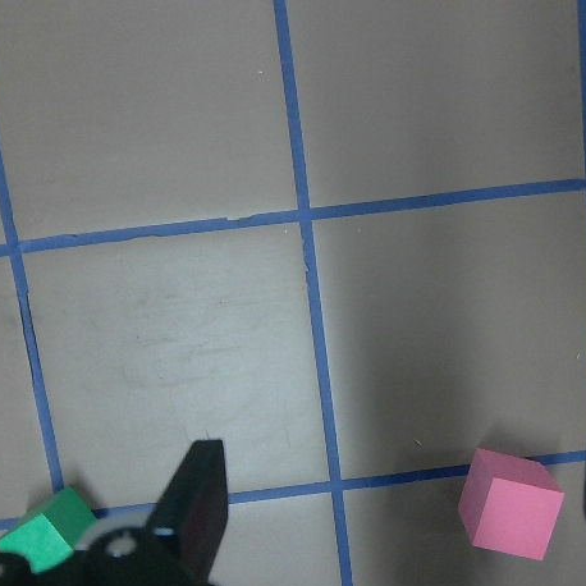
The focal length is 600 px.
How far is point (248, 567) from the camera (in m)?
0.537
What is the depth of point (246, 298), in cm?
50.2
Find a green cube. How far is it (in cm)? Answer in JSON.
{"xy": [53, 526], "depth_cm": 47.4}
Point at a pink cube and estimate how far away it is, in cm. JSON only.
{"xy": [512, 503], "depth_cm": 47.4}
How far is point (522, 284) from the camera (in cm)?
50.8
